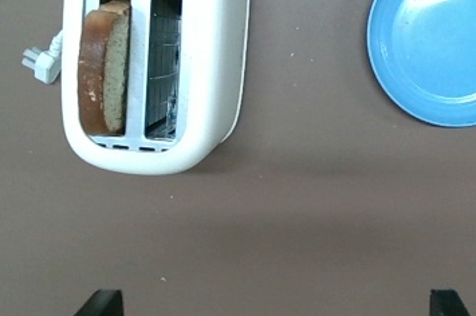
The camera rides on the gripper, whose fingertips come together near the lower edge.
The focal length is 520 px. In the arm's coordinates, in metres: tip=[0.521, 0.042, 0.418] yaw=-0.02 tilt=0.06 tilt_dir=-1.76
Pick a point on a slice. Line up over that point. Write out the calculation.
Slice: pixel (102, 58)
Where the gripper would land: (306, 103)
Error right in the picture ~ -0.141 m
Error up in the picture ~ 0.066 m
Picture right, in the arm's axes = (cos(yaw), sin(yaw)) = (cos(-0.02), sin(-0.02)) = (1.000, -0.020)
Picture up, in the arm's axes = (-sin(yaw), cos(yaw)) = (0.020, 1.000)
Move = error right * picture right + error up * picture up = -0.141 * (1.000, -0.020) + 0.066 * (0.020, 1.000) = (-0.140, 0.069) m
Target = tip + move = (0.521, 0.042) + (-0.140, 0.069) = (0.381, 0.111) m
Length of the move = sqrt((-0.140)**2 + 0.069**2) = 0.156 m
Lined up to begin with (within 0.02 m)? 0.156 >= 0.02, so no
